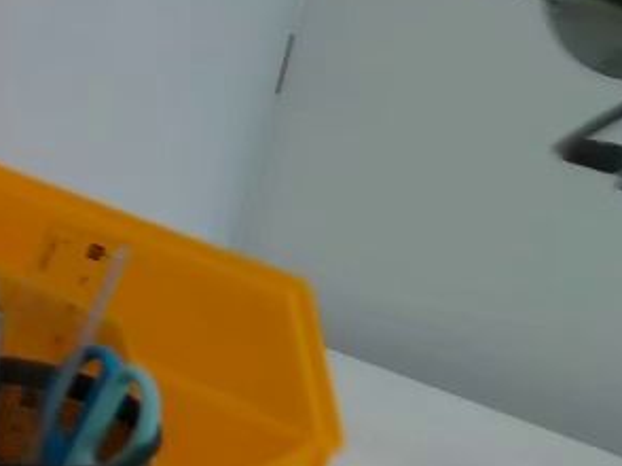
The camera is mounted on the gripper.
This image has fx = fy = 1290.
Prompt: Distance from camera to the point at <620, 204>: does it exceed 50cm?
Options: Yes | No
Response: Yes

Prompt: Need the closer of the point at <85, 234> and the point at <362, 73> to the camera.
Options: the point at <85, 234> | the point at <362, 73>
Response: the point at <85, 234>

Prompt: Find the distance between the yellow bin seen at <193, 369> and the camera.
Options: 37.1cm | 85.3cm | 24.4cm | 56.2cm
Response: 56.2cm

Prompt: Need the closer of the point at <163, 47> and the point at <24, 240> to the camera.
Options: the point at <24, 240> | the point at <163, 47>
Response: the point at <24, 240>

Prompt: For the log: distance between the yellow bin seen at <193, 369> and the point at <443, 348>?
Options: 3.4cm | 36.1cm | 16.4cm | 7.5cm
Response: 36.1cm

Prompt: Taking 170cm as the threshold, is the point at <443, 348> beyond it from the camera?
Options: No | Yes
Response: No

